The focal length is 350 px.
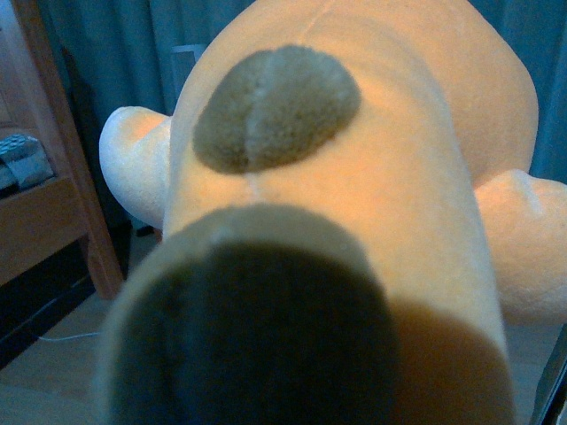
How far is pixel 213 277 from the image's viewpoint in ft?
0.24

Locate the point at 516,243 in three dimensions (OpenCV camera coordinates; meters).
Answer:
(0.062, 0.007, 0.094)

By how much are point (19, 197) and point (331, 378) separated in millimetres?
878

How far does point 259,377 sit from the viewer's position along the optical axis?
0.226ft

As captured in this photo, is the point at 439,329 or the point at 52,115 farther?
the point at 52,115

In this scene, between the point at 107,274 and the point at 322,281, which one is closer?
the point at 322,281

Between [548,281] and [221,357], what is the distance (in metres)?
0.09

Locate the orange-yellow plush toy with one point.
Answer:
[355,176]

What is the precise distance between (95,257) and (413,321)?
3.334 ft

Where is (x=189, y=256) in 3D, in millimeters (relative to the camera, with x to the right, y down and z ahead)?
(-20, 8, 75)

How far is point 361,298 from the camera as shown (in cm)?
7.3

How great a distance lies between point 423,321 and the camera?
0.07 m

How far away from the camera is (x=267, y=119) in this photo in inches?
2.83

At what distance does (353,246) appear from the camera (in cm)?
7.5

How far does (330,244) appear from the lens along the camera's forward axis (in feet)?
0.25

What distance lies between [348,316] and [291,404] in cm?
2.0

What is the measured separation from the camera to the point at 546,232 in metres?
0.09
